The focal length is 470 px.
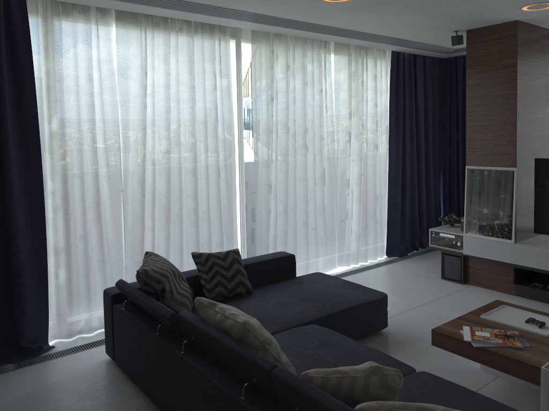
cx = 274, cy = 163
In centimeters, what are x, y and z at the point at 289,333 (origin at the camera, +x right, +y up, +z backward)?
(10, -107, -297)

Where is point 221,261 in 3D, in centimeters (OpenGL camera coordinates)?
(-41, -75, -362)

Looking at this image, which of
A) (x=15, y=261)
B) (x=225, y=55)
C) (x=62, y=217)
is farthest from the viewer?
(x=225, y=55)

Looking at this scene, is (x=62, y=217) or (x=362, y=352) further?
(x=62, y=217)

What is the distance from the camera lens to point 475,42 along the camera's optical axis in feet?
15.1

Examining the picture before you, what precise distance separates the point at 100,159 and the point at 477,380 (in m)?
3.11

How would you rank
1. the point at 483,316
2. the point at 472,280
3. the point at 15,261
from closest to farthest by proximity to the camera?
the point at 483,316, the point at 15,261, the point at 472,280

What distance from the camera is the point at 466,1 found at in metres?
3.65

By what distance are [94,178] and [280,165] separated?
1866mm

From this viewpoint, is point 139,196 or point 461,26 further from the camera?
point 461,26

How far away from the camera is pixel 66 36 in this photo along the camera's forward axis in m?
3.60

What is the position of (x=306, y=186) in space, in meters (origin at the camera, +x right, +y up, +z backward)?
(0.34, -0.24, -4.99)

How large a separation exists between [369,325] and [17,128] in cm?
292

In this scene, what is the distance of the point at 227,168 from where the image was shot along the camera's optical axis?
4.47 m

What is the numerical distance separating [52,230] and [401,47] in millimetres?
4192

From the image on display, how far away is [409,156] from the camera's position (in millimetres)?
6097

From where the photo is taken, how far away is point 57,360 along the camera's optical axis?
131 inches

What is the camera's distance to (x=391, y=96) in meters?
5.81

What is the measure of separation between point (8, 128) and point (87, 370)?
173 centimetres

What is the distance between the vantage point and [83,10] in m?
3.62

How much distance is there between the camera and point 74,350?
11.4 feet

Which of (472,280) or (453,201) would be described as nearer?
(472,280)

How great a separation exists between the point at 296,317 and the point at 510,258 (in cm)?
238
